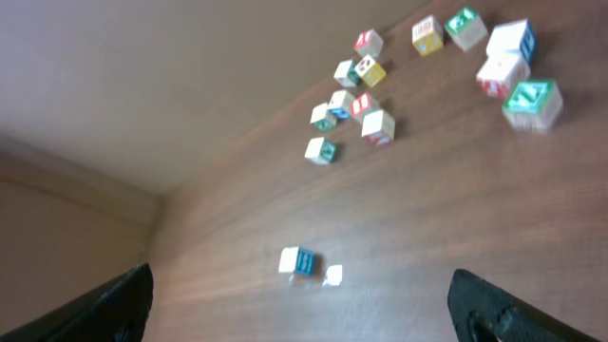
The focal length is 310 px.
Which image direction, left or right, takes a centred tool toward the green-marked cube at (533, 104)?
Right
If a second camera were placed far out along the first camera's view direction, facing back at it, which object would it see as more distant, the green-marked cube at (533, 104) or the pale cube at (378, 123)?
The green-marked cube
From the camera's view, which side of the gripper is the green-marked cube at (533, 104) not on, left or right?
Left
